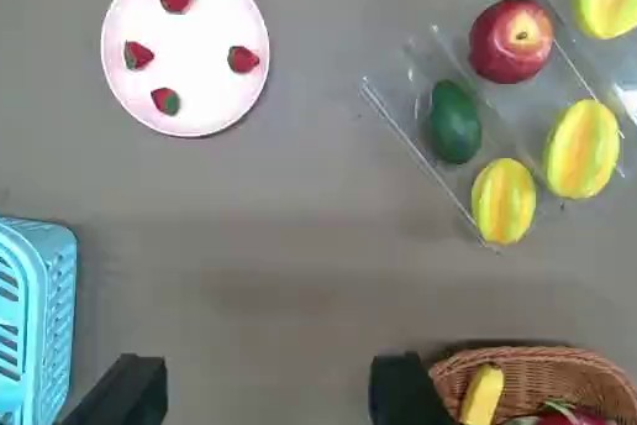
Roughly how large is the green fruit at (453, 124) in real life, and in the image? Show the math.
True size: about 7.9 cm
Edges: (442, 160), (464, 93)
Size in the image = sqrt((464 - 442)^2 + (160 - 93)^2) = 71 px
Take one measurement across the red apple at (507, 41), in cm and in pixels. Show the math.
True size: about 7.5 cm
Edges: (469, 41), (552, 41)
Size in the image = 552 - 469 = 83 px
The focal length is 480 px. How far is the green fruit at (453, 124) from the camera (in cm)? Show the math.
Distance = focal length * true size / size in the image = 480 * 7.9 / 71 = 53.4 cm
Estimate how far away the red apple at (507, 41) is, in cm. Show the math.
Distance = focal length * true size / size in the image = 480 * 7.5 / 83 = 43.4 cm
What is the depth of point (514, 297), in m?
0.663
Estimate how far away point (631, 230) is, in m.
0.656
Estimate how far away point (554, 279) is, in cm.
66.2
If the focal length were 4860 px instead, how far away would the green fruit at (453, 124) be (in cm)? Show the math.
Distance = focal length * true size / size in the image = 4860 * 7.9 / 71 = 540.8 cm
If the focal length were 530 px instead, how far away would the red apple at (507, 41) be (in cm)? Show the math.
Distance = focal length * true size / size in the image = 530 * 7.5 / 83 = 47.9 cm
